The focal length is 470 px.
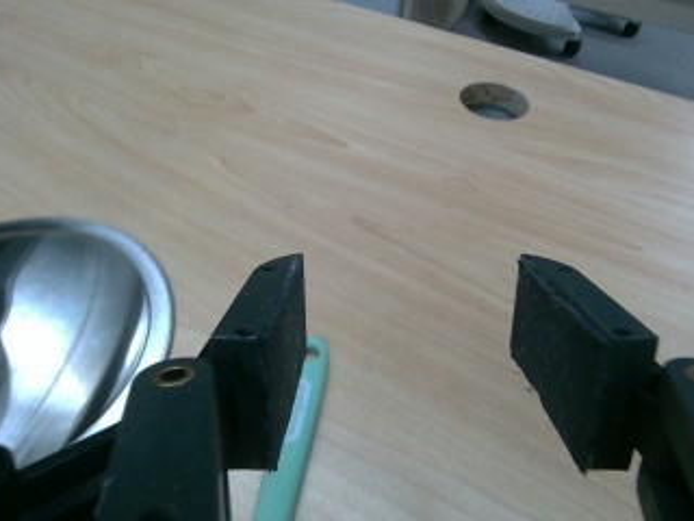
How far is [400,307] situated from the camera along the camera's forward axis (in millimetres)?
214

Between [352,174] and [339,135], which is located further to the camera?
[339,135]

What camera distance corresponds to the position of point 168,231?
0.796ft

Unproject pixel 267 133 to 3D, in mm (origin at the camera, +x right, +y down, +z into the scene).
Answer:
(-49, -79, 298)

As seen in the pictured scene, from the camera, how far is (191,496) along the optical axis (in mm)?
48

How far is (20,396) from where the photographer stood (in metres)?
0.184

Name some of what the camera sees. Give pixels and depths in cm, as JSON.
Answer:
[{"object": "green handle", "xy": [296, 456], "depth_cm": 16.8}]

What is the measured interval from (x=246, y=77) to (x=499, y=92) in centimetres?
18.4

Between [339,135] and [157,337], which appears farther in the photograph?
[339,135]

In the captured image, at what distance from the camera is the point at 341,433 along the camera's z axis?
0.177 metres

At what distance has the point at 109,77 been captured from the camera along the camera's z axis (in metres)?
0.337

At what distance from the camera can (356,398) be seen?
186 millimetres

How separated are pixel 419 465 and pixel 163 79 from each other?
0.304 meters

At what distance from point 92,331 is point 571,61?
5.845 ft

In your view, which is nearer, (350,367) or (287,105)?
(350,367)

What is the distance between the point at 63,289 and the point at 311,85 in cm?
20.9

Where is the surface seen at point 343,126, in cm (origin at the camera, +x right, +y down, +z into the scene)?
(-0.2, -8.6, 30.4)

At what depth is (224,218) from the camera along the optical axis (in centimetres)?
24.9
